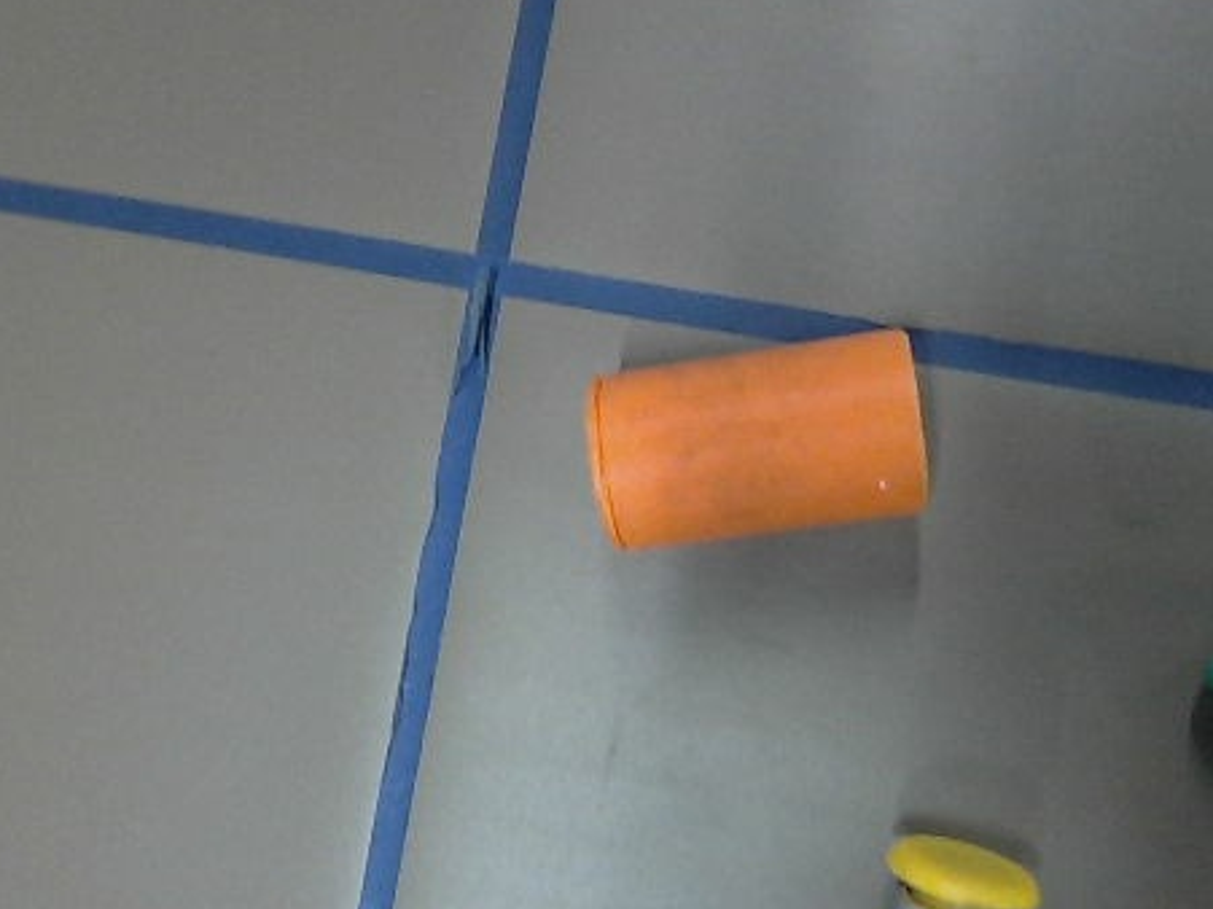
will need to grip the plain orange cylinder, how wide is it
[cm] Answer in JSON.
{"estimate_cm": 4}
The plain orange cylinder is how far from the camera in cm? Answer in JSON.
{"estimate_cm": 29}
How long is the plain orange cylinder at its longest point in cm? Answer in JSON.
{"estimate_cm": 8}
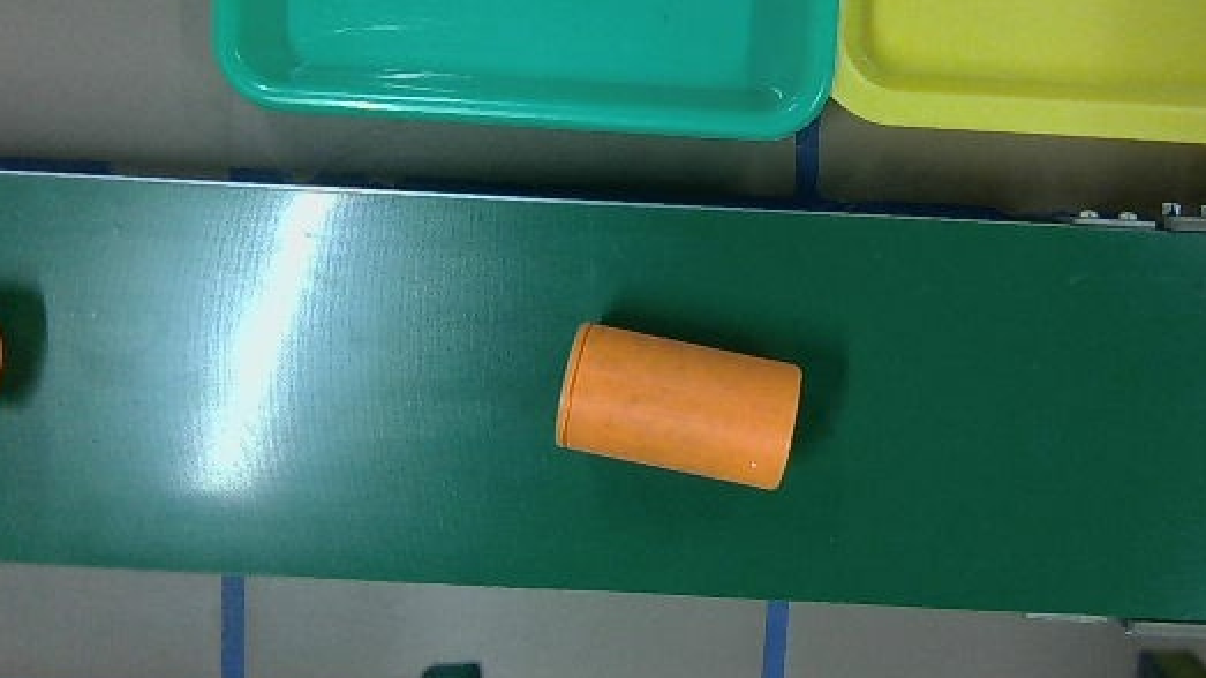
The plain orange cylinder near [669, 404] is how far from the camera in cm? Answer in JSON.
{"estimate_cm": 37}
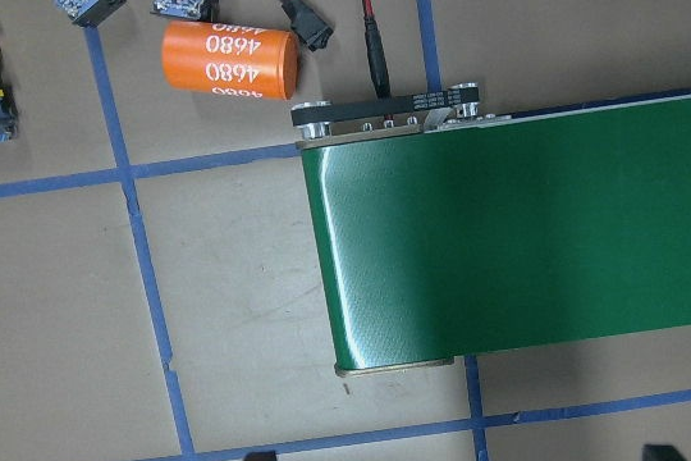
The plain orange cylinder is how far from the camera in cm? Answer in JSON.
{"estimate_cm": 39}
